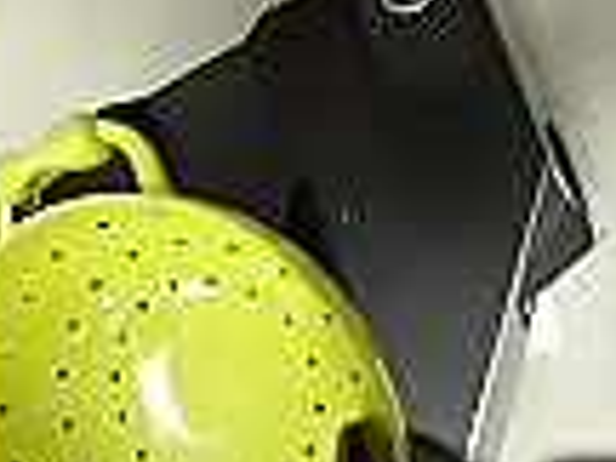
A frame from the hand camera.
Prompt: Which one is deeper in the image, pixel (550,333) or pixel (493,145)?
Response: pixel (550,333)

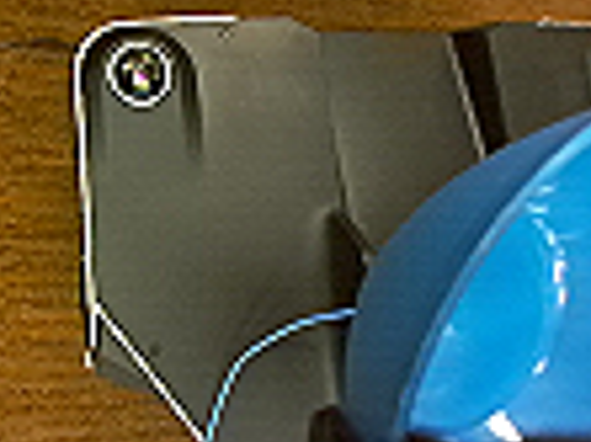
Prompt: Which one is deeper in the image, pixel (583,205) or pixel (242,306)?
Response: pixel (242,306)

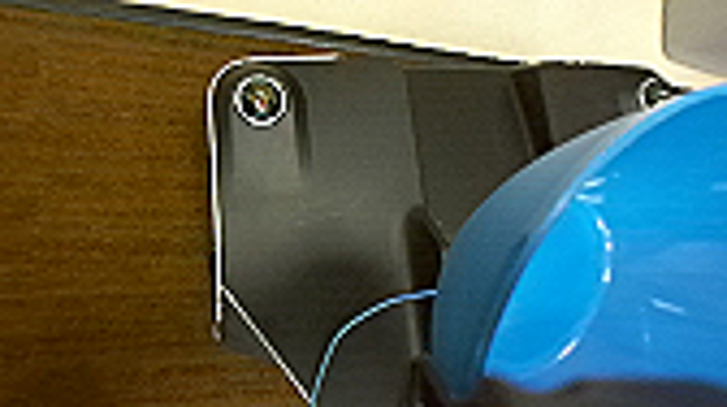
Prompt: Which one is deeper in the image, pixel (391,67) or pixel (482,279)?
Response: pixel (391,67)

